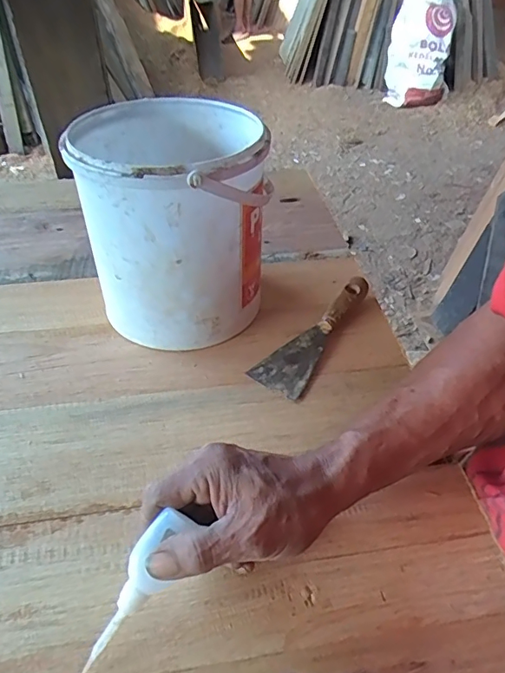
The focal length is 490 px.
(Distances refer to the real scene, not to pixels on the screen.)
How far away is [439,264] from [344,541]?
6.511ft

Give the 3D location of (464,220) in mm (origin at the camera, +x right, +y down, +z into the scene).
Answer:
(1063, -580, 2433)

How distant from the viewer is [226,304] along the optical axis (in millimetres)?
484

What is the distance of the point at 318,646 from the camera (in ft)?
1.013

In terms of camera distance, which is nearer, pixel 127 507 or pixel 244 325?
pixel 127 507

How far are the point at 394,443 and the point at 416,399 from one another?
40mm

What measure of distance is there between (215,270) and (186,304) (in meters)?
0.044

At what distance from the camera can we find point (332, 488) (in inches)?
12.52

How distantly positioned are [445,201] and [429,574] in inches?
102.47

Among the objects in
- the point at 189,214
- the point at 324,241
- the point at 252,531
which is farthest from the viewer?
the point at 324,241

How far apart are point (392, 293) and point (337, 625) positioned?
177.6cm

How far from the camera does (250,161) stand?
40.3 cm

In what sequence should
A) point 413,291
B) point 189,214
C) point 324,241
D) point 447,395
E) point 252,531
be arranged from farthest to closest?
1. point 413,291
2. point 324,241
3. point 189,214
4. point 447,395
5. point 252,531

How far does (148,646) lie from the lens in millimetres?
307

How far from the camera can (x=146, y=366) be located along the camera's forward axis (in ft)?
1.579

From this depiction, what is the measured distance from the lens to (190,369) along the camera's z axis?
47.8 cm

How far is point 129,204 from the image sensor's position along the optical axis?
389 millimetres

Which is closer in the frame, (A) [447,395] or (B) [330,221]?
(A) [447,395]

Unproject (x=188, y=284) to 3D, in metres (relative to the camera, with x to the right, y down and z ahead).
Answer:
(-0.059, -0.048, 0.446)

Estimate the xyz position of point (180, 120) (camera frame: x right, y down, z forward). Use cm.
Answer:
(-7.6, -23.0, 51.5)

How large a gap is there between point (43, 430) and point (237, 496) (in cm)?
21.3

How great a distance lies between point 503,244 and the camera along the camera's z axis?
1570mm

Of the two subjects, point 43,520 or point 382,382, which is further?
point 382,382
